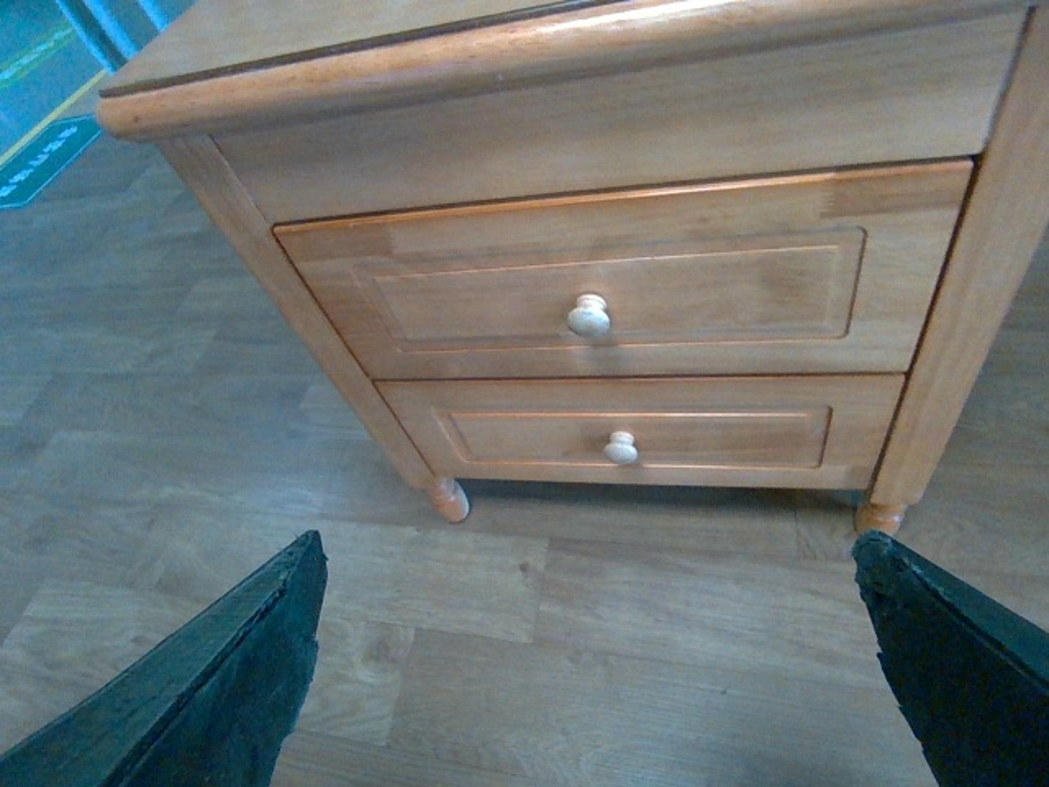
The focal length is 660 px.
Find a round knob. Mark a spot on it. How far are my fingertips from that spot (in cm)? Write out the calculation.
Where the fingertips would meet: pixel (576, 548), depth ≈ 10.0 cm
Round knob: pixel (587, 320), depth ≈ 38.1 cm
Forward = object depth − fingertip depth = 38.1 − 10.0 = 28.1 cm
Right of the fingertips ≈ 2.8 cm
Down from the fingertips ≈ -7.0 cm
Straight-line distance = √(forward² + right² + down²) = √(28.1² + 2.8² + (-7.0)²) = 29.1 cm
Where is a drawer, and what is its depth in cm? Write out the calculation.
Location: (726, 430)
Edge pixels: (408, 432), (885, 432)
Span in the image = 885 − 408 = 477 px
True span ≈ 36.5 cm
Distance from the camera = focal length × true span / span in the image = 660 × 36.5 / 477 = 50.5 cm
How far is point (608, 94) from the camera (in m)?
0.291
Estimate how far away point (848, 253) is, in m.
0.334
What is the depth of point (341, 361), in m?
0.492
